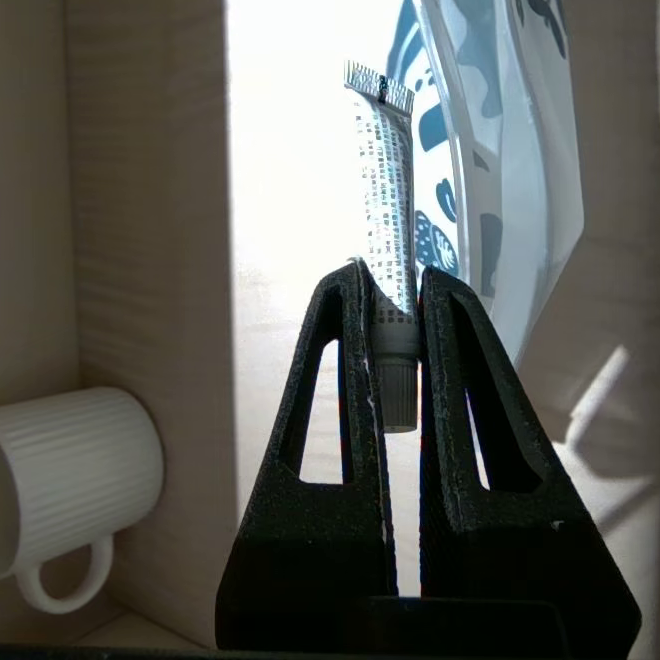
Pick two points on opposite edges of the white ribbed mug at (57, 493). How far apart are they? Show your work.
True size ≈ 12.8 cm
Endpoints: (38, 398), (80, 607)
Size in the image = √((80 − 38)² + (607 − 398)²) = 213 px
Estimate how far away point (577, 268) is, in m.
0.25
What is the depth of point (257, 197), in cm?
34.2
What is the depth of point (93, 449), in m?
0.37
